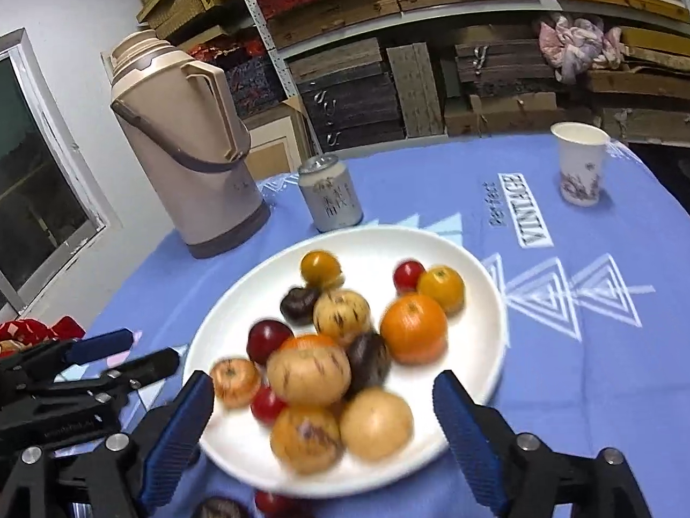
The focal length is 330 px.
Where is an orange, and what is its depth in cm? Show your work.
Position in the image: (415, 320)
Endpoints: (413, 293), (413, 364)
Apparent size = 364 - 293 = 71 px
Actual size: about 4.8 cm
Depth = focal length * actual size / apparent size = 330 * 4.8 / 71 = 22.3 cm
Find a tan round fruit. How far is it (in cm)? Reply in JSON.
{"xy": [376, 424], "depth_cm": 17.1}
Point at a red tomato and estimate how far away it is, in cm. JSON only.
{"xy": [409, 271], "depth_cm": 26.3}
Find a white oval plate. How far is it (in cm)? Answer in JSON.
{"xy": [370, 254], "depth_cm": 32.6}
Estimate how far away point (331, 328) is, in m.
0.237
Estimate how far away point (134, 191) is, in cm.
131.5
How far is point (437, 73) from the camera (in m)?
1.070
